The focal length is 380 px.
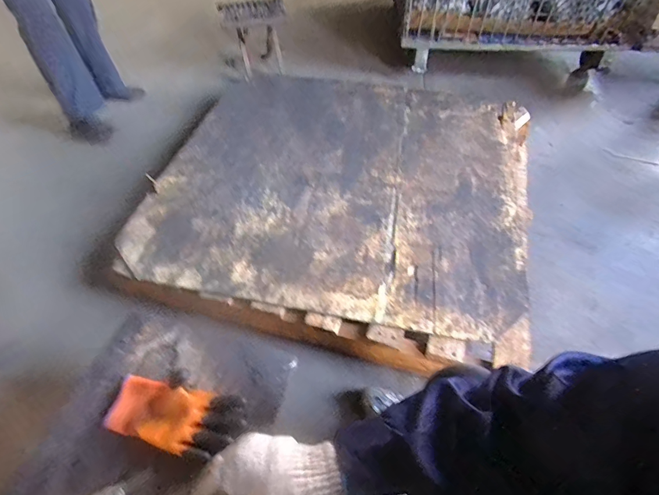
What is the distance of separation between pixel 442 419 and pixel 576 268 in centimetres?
103.2

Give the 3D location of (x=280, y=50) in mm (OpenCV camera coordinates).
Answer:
(-236, -951, 1846)

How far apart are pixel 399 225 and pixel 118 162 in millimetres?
1173

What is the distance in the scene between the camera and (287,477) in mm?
298

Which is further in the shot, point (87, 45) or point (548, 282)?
point (87, 45)

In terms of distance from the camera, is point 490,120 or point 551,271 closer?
point 551,271

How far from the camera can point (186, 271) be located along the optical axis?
0.997 metres

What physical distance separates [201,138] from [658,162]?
1847mm

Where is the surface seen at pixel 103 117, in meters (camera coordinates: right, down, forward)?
(-0.947, -0.541, 1.598)

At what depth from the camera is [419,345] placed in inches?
34.32

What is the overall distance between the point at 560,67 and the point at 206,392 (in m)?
2.398

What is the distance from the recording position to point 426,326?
893 mm

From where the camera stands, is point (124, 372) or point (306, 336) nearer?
point (124, 372)

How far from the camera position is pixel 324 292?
3.125 ft

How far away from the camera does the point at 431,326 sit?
89.4 cm

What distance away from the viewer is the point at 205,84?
2.207 meters

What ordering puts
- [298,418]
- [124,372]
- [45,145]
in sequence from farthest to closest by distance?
[45,145] → [298,418] → [124,372]

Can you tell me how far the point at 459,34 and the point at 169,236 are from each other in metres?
1.679

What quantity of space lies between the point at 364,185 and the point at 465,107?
25.17 inches

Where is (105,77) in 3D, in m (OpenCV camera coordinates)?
(-0.930, -0.706, 1.585)

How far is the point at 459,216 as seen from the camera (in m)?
1.128

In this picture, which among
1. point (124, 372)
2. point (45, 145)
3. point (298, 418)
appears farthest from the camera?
point (45, 145)

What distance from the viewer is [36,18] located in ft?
4.492
